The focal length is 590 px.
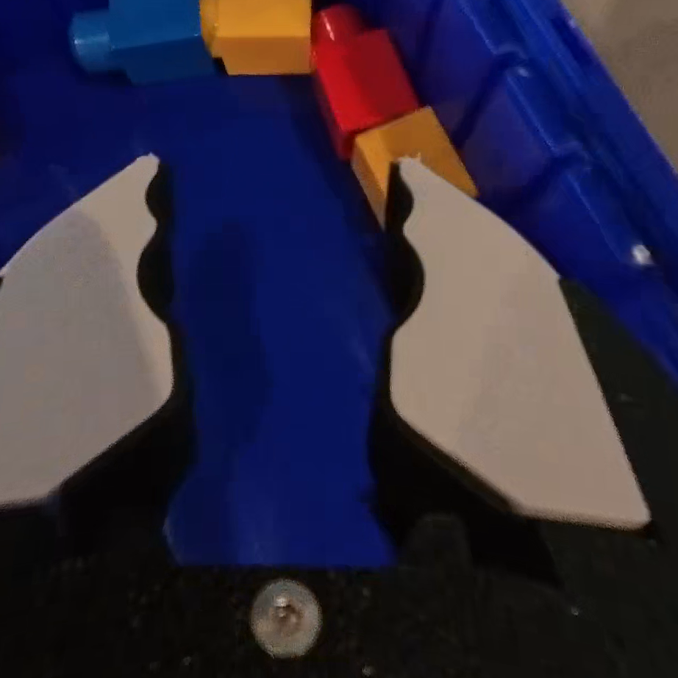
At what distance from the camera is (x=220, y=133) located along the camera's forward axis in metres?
0.24

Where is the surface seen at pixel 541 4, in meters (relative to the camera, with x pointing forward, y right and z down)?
(0.144, 0.053, -0.088)

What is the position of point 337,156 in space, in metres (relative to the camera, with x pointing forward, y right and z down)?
(0.241, -0.001, -0.080)

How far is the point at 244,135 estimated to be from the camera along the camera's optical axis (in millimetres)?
241

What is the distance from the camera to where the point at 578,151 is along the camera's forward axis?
0.15 m

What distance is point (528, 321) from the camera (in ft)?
0.29

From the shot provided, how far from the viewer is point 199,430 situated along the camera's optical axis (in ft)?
0.78

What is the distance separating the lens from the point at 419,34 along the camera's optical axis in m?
0.19

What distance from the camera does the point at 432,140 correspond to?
0.21 meters

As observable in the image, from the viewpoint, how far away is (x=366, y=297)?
0.24 metres

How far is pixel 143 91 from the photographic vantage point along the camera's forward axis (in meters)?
0.24

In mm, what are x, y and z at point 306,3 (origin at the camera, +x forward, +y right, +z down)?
(211, -12, -134)
